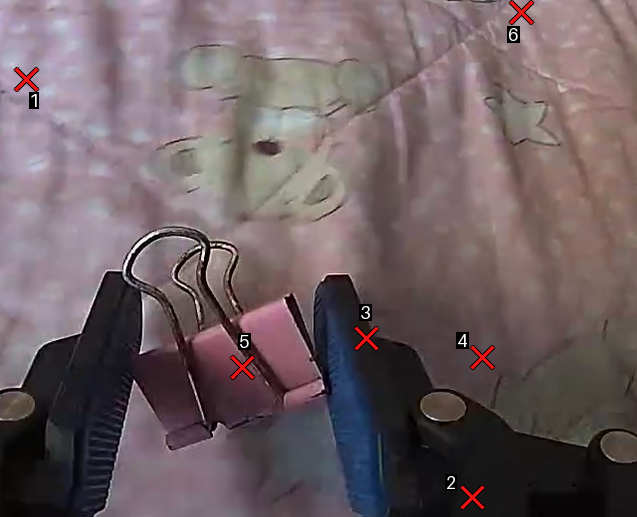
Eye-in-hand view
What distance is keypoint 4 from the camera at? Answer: About 15 cm.
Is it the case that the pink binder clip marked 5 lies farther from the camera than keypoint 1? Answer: No.
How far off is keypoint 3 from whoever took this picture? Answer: About 10 cm.
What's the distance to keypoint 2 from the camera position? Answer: About 7 cm.
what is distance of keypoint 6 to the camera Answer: About 22 cm.
